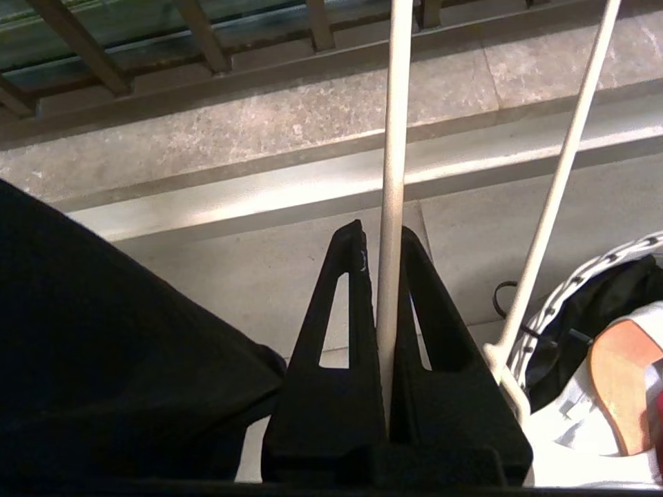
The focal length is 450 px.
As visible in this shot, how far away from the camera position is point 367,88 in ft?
1.862

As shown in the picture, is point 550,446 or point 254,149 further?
point 254,149

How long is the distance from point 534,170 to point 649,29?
0.253m

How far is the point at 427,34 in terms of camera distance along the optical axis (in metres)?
0.525

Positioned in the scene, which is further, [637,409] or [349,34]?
[349,34]

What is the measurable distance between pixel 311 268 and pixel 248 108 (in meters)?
0.313

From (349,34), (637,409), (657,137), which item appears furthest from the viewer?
(657,137)

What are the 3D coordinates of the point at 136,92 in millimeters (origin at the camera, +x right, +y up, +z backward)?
(-235, 189, -547)

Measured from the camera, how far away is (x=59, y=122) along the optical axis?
0.566 meters

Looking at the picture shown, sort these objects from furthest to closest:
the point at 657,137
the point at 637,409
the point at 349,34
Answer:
the point at 657,137 > the point at 349,34 > the point at 637,409

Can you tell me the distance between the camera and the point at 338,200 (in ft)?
2.504

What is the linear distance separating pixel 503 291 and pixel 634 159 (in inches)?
12.80

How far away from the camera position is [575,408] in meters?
0.409

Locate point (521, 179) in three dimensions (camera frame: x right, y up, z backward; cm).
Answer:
(32.5, 11.9, -77.6)

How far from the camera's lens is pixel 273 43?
54.2 cm

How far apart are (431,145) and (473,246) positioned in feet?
0.684

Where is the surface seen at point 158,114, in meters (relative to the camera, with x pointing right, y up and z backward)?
(-0.222, 0.172, -0.581)

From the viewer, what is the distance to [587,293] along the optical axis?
1.505 ft

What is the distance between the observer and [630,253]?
1.397 feet

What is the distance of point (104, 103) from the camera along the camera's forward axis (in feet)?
1.796

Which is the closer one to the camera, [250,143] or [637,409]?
[637,409]

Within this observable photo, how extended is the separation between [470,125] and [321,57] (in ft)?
0.664

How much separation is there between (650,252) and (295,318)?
1.714 ft
